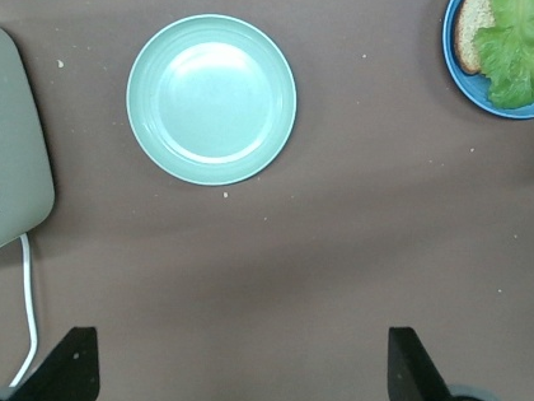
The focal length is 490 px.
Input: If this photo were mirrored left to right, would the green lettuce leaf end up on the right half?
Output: no
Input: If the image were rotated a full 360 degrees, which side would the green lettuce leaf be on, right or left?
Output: right
